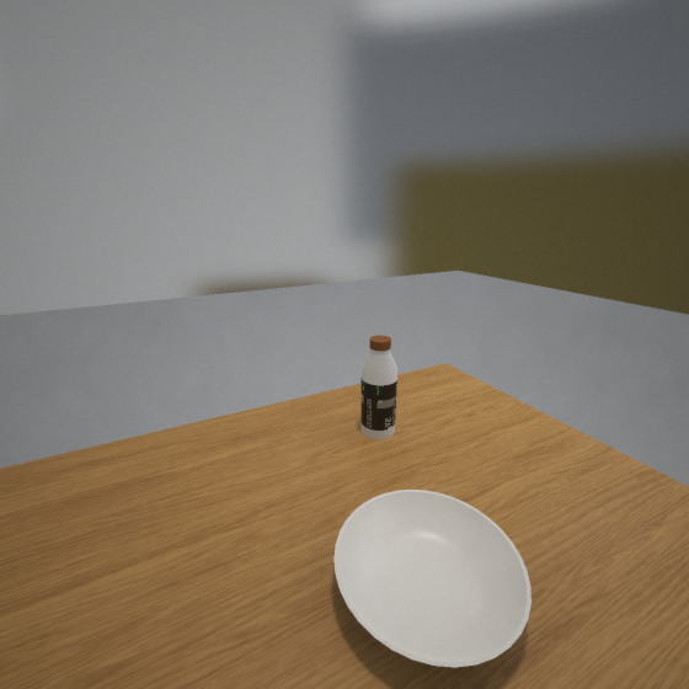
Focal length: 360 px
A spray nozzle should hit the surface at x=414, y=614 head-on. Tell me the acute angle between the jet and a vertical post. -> 0°
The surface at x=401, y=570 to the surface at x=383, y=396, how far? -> 8.8 inches
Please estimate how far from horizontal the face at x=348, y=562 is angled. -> 46°
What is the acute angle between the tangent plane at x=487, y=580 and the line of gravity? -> 59°
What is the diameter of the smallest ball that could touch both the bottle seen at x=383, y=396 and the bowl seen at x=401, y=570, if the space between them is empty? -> 5.6 inches
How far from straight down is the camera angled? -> 70°
